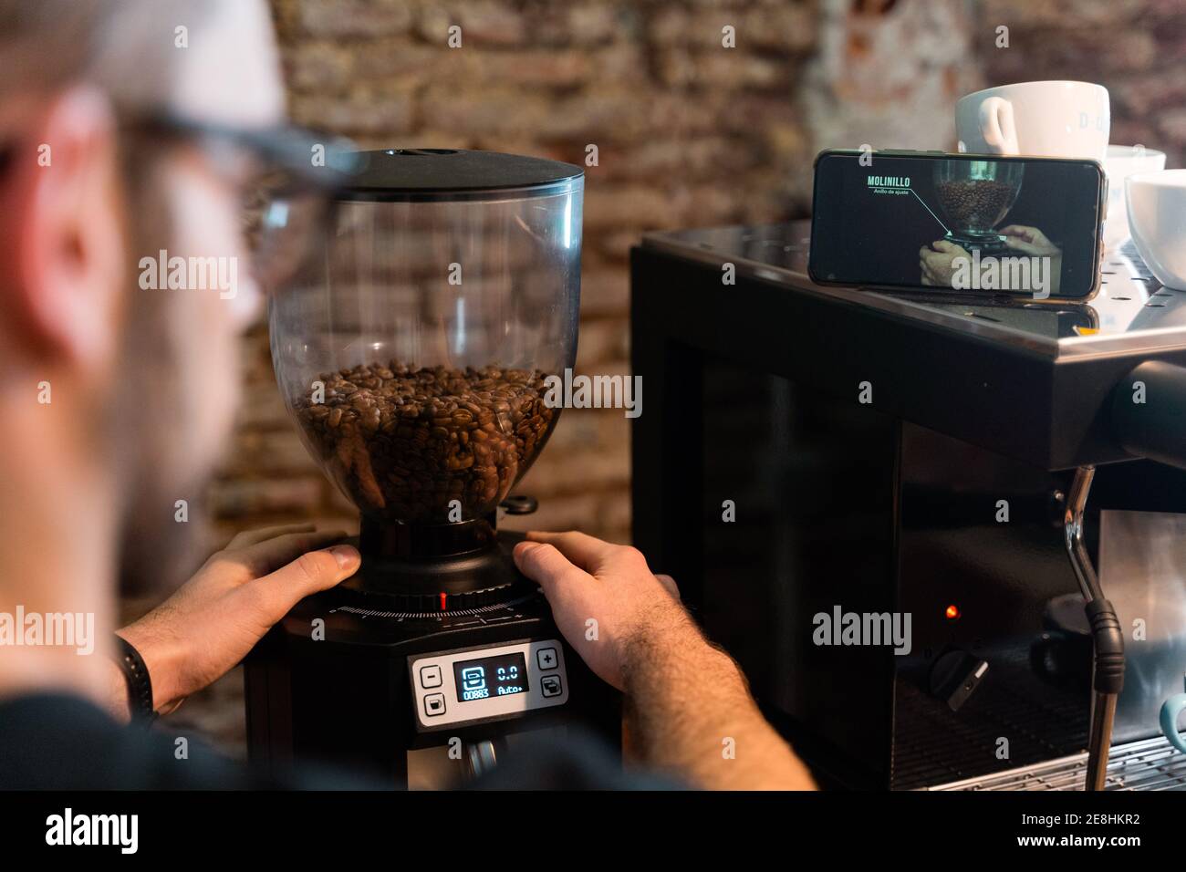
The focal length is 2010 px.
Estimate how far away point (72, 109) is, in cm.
86.7
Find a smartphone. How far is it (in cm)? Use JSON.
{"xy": [957, 223], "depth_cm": 112.4}
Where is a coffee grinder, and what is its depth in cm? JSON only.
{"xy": [426, 468], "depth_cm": 117.1}
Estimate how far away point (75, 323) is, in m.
0.884
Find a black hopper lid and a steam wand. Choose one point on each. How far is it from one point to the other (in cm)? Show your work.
Black hopper lid: at (454, 174), depth ≈ 114.8 cm
Steam wand: at (1098, 635), depth ≈ 107.9 cm
Difference across the image ≈ 43.5 cm
Depth difference = 114.8 − 107.9 = 6.9 cm
Straight-line distance = √(difference across the image² + depth difference²) = √(43.5² + 6.9²) = 44.0 cm
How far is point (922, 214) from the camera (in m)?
1.132
